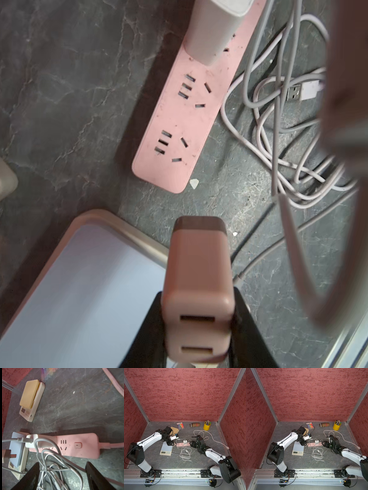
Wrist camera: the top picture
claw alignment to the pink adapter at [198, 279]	Right: 0.1 cm, up: 2.6 cm
